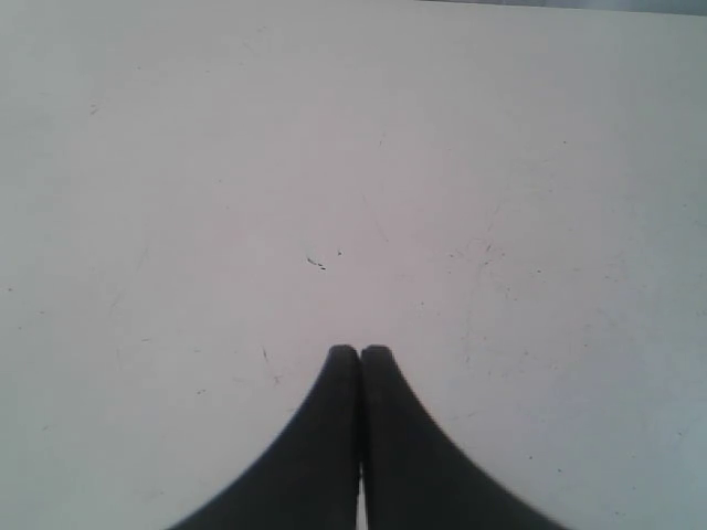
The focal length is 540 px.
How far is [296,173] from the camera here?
368 millimetres

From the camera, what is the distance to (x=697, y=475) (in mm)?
225

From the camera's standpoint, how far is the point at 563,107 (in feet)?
1.472

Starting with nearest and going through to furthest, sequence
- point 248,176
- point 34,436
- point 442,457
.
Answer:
point 442,457 < point 34,436 < point 248,176

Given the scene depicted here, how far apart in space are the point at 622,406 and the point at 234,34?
18.09 inches

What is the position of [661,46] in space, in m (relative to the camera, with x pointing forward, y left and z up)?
(0.543, -0.306, 0.191)

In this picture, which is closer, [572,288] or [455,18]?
[572,288]

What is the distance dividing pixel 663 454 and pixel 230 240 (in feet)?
0.780

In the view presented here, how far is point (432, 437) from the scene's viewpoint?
0.080 meters

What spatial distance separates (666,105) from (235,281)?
388 mm

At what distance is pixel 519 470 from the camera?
22.3 cm

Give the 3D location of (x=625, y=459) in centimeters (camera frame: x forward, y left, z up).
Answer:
(22.9, -11.4, -9.2)

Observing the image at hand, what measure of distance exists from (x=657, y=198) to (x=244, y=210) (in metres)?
0.270

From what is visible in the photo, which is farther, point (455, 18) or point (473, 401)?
point (455, 18)

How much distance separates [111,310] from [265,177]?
0.133m

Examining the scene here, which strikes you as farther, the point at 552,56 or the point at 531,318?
the point at 552,56

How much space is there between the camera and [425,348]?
0.266 metres

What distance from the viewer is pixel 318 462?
7.4cm

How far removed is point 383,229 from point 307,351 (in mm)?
99

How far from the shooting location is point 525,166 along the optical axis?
0.385 m

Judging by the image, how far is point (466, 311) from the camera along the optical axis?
284 millimetres

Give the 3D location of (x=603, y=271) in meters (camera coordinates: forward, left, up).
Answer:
(0.312, -0.143, -0.018)

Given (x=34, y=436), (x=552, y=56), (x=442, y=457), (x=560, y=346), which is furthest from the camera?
(x=552, y=56)
